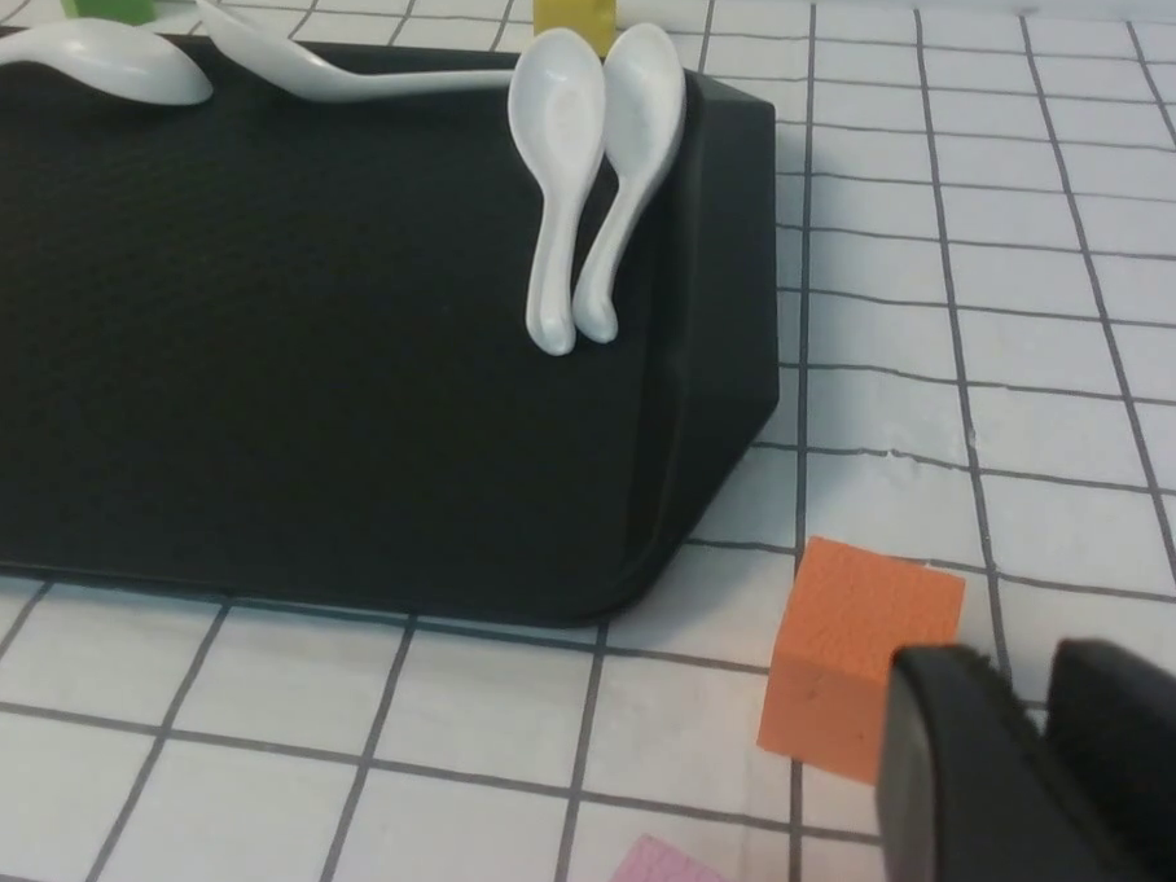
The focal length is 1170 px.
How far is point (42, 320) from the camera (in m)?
0.387
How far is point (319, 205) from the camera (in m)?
0.438
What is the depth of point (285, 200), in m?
0.442
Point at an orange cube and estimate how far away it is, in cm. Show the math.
Location: (869, 606)
Opposite edges: (824, 768), (890, 558)
Size in pixels = sqrt((890 - 824)^2 + (768 - 558)^2) = 220 px
Actual size: about 4.9 cm
Distance from the camera = focal length * actual size / size in pixels = 1170 * 4.9 / 220 = 26.1 cm
